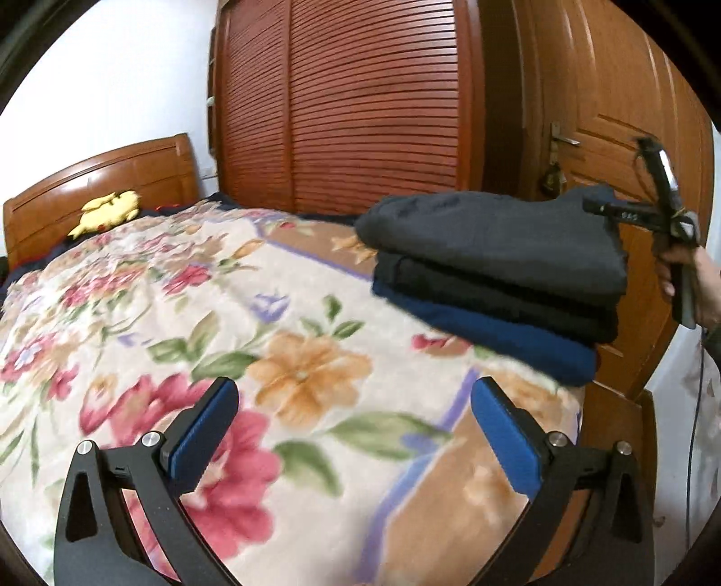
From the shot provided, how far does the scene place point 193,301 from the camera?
0.449 m

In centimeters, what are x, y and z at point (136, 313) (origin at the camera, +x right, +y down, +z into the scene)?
(-42.1, 1.8, 41.6)

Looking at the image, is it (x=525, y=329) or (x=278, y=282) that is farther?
(x=278, y=282)

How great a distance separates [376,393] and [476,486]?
146 mm

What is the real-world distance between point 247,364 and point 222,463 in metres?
0.138

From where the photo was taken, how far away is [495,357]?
1.030 ft

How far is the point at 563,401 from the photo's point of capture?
0.248 m

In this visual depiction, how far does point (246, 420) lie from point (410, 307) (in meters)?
0.261

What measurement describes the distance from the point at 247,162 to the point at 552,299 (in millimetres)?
1239

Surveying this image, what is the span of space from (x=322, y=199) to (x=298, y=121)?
0.294 meters

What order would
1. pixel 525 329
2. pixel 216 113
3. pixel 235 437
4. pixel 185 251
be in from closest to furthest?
pixel 235 437
pixel 525 329
pixel 185 251
pixel 216 113

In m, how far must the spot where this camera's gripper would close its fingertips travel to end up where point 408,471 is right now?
0.148

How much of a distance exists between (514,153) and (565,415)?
2.295ft

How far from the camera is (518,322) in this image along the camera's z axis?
29.6cm

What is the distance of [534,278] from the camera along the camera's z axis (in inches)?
9.95

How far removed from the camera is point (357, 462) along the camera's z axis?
8.74 inches

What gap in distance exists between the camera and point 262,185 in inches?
40.89

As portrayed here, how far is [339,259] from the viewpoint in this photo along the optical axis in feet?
1.725

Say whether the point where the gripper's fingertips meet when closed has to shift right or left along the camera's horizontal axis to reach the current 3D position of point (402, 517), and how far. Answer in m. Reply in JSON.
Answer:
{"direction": "right", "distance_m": 0.039}

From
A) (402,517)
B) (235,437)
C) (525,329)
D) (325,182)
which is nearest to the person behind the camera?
(402,517)

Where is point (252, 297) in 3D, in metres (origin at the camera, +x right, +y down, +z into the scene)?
(-0.175, -0.011, 0.455)

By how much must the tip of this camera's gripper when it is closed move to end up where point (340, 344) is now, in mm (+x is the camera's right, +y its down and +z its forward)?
(-18, 17, 225)

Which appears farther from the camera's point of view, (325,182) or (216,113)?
(216,113)

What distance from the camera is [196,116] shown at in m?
1.192

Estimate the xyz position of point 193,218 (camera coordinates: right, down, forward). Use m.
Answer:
(-0.697, -0.369, 1.015)

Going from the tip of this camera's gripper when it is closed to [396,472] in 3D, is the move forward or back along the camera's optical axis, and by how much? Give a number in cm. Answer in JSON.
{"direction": "forward", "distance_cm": 8.2}

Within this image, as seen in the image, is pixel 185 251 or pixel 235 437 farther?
pixel 185 251
